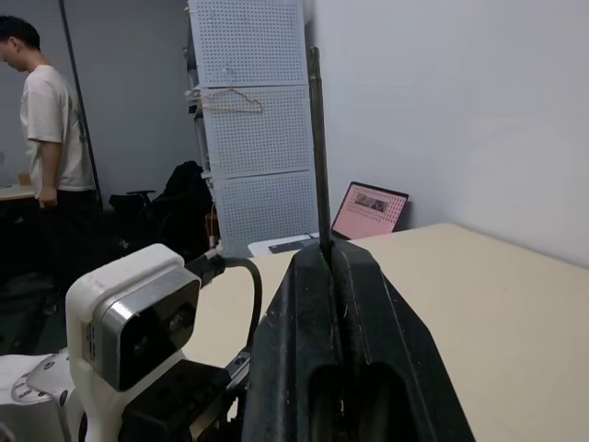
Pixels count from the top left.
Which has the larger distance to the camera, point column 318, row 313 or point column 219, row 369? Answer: Point column 219, row 369.
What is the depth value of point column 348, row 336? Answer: About 66 mm.
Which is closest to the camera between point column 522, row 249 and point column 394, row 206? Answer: Point column 522, row 249.
